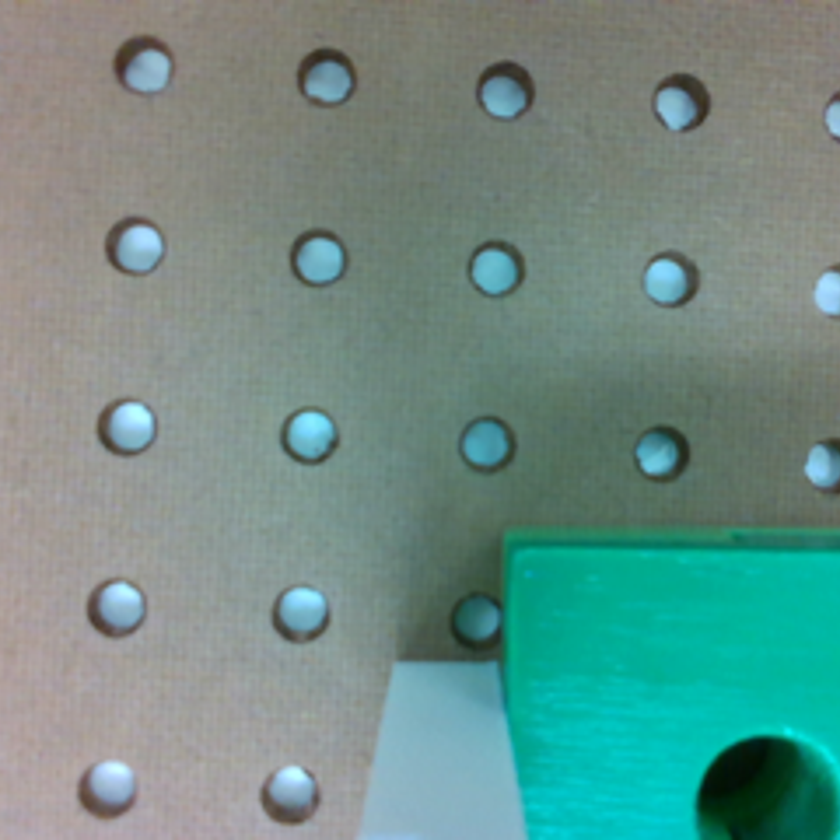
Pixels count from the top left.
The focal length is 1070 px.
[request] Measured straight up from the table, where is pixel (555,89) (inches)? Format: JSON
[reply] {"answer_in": 0.0}
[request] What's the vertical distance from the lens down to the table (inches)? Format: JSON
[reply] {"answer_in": 6.1}
